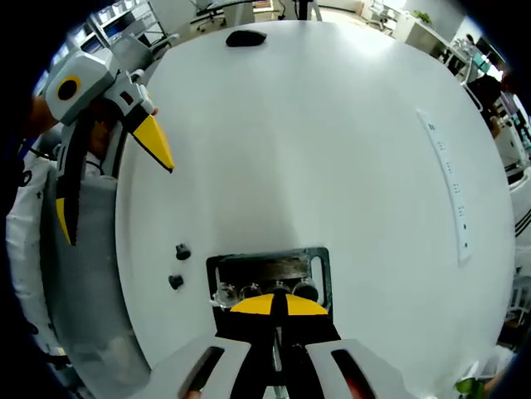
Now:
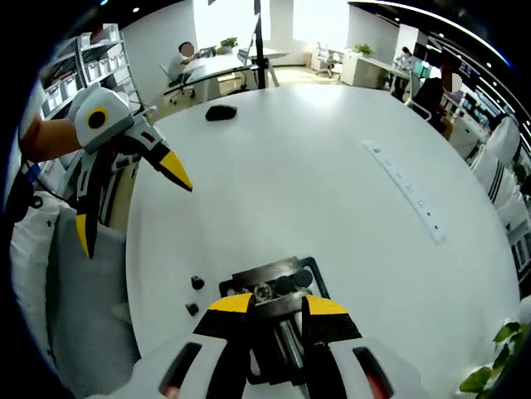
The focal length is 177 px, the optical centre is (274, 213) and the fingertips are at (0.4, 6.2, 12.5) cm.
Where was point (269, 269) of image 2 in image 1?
[269, 265]
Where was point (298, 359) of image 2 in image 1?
[277, 361]
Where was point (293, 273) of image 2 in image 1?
[296, 277]
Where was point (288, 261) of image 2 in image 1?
[294, 259]
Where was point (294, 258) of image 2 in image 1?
[303, 253]
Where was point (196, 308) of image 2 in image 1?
[180, 281]
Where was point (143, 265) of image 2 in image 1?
[130, 224]
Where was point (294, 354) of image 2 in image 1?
[274, 356]
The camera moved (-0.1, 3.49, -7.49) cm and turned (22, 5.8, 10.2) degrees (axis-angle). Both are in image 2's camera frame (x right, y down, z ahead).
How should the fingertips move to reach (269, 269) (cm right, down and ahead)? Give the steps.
Match in image 1: (269, 265)
Lens distortion: small
Without the rotation = (269, 265) rotated by (-22, -5.8, -10.2) degrees = (266, 355)
Disparity in y = 355 - 269 = 86 px
Pixels from centre = 355 - 213 = 142 px
Depth = (focal length × move down - pixels from centre × move ahead) / disparity = (177 × 3.49 - 142 × (-7.49)) / 86 = (617.73 - (-1063.58)) / 86 = 1681.31 / 86 = 19.6 cm
Right of the camera ≈ -0.6 cm
Down from the camera ≈ 6.4 cm
From the fingertips = (right, down, depth) - fingertips = (-0.6, 6.4, 19.6) - (0.4, 6.2, 12.5) = (-1.0, 0.2, 7.1) cm
Would closing now pinch that exact spot? no
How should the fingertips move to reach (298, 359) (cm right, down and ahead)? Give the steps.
Match in image 1: (277, 361)
Lens distortion: too large to triangulate
Depth ≈ 14.1 cm
Right of the camera ≈ 2.6 cm
Down from the camera ≈ 15.7 cm
From the fingertips = (right, down, depth) - fingertips = (2.6, 15.7, 14.1) - (0.4, 6.2, 12.5) = (2.2, 9.5, 1.6) cm
Would closing now pinch that exact spot? no
